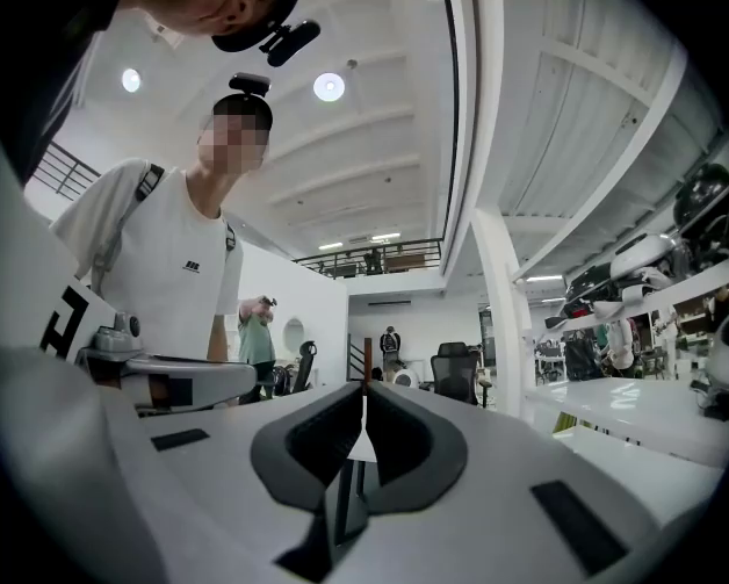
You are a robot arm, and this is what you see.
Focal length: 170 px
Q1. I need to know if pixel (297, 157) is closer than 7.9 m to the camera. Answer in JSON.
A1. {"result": true}

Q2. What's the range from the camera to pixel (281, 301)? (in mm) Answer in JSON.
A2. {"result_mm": 3013}

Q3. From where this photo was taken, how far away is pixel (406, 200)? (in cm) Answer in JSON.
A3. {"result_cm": 578.8}

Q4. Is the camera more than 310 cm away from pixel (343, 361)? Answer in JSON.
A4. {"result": false}

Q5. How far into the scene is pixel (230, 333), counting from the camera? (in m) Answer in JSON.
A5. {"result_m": 2.858}

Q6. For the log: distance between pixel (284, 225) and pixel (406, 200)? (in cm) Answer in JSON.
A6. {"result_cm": 501.4}

